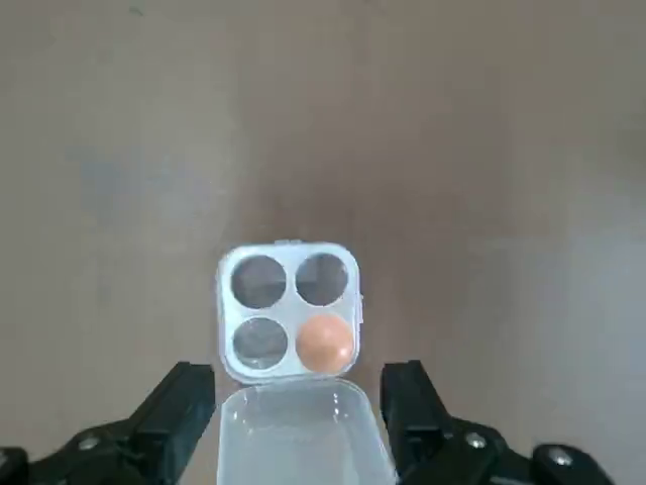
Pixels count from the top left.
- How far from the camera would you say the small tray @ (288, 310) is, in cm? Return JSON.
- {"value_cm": 28.4}
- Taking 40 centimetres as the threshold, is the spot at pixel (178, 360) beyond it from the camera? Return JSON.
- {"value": false}
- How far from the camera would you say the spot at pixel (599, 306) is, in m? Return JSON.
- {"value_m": 0.369}
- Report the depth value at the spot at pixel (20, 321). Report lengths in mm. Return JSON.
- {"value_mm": 277}
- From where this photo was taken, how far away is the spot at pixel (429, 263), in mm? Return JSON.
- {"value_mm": 333}
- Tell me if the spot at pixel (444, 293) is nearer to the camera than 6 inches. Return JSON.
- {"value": false}
